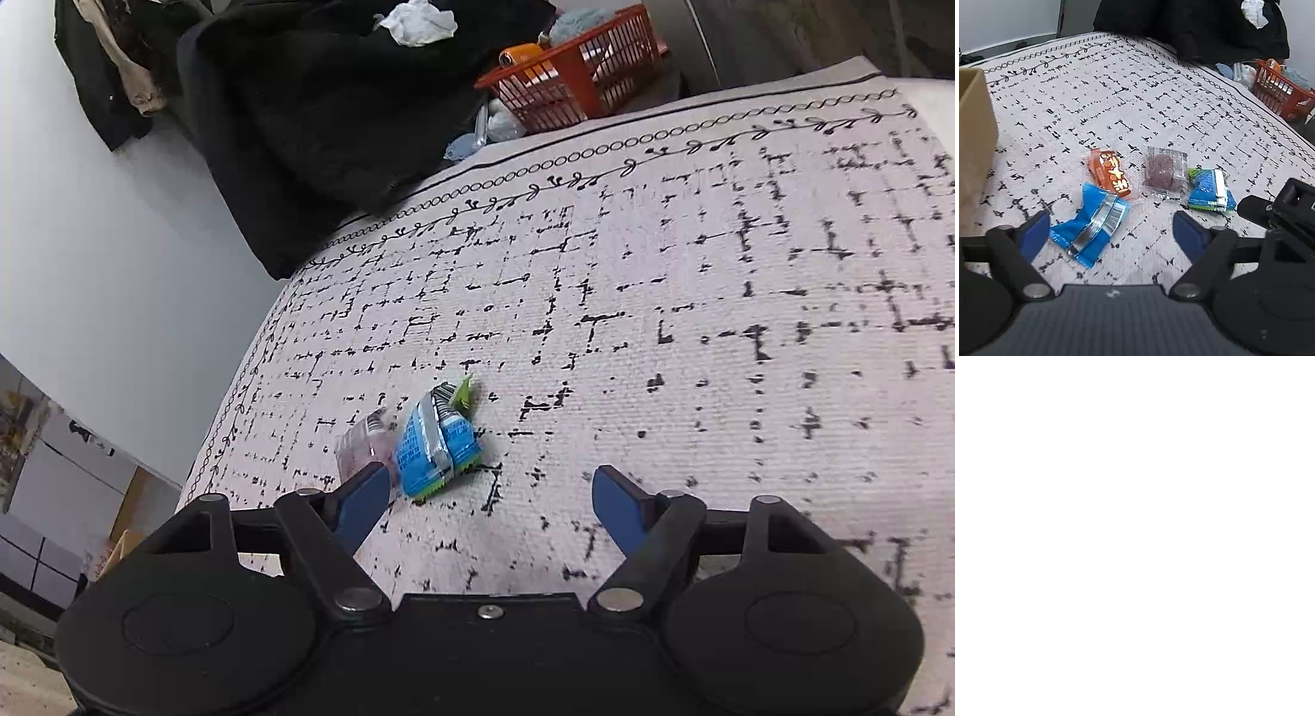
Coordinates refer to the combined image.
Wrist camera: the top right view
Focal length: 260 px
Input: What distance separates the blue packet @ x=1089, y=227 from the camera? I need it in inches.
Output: It's about 7.1 inches away.
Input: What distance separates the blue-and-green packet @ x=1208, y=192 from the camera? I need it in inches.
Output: It's about 8.6 inches away.
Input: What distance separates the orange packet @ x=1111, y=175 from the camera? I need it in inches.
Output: It's about 8.7 inches away.
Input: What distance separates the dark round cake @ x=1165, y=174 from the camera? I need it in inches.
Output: It's about 9.0 inches away.
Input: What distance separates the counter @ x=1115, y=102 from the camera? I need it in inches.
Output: It's about 12.7 inches away.
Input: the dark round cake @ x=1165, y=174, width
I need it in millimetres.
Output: The dark round cake @ x=1165, y=174: about 39 millimetres.
